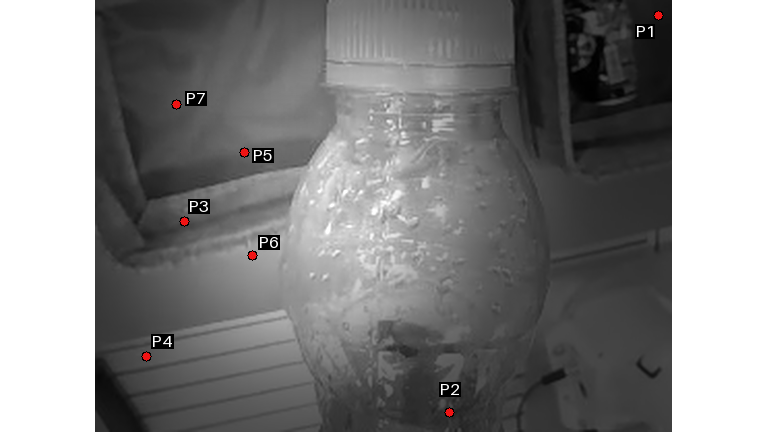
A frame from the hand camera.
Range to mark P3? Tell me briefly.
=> Approximately 58.5 centimetres.
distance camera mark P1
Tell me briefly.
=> About 64.6 centimetres from the camera.
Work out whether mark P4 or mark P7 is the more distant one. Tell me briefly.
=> Mark P4 sits farther back.
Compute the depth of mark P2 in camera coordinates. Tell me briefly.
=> I'd estimate 10.4 centimetres.
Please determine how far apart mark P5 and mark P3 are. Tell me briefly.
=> Roughly 7.4 centimetres in a straight line.
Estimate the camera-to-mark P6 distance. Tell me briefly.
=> Around 62.7 centimetres.
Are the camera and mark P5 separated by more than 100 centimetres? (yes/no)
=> no
